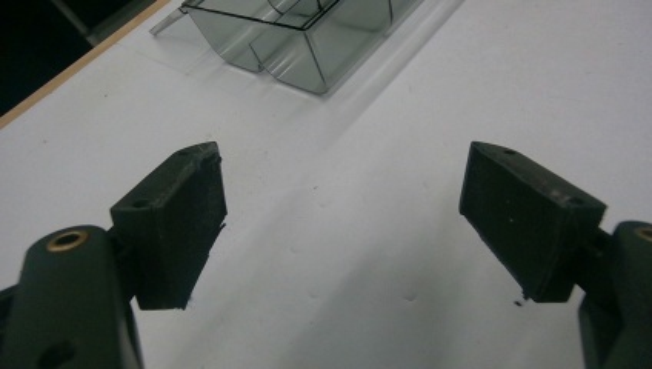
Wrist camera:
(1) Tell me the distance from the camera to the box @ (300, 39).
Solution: 158 mm
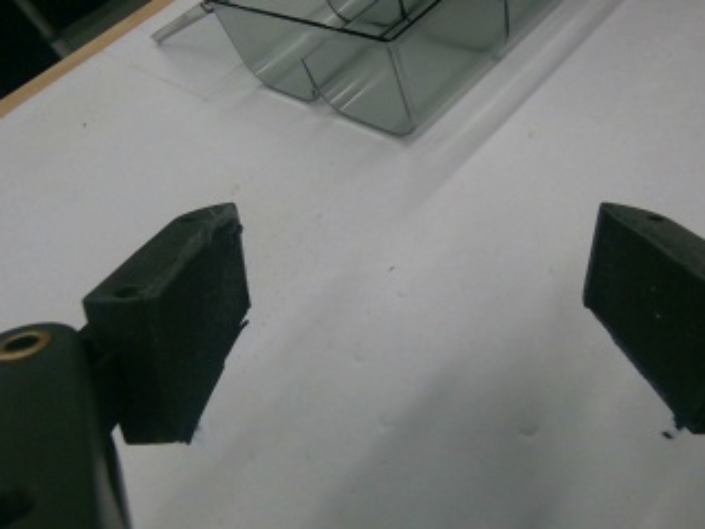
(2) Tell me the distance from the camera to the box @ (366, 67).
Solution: 171 mm
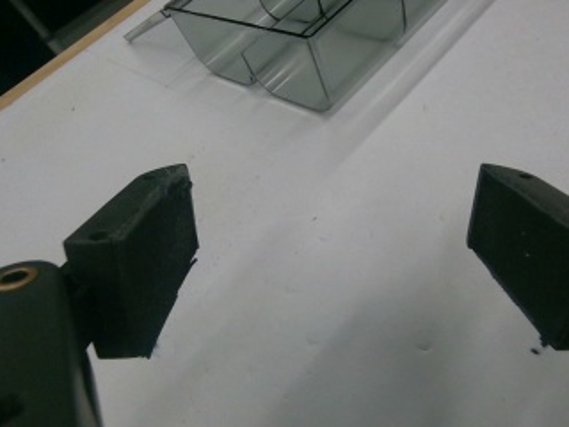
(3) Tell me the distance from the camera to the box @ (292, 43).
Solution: 163 mm
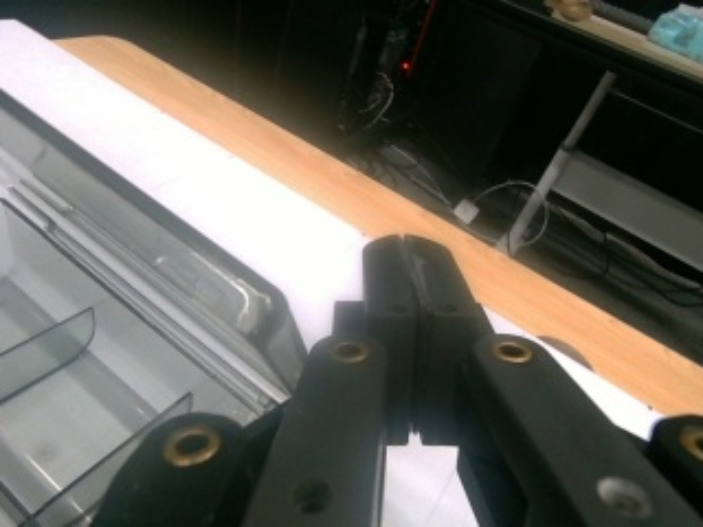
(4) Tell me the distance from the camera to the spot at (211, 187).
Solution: 325 mm
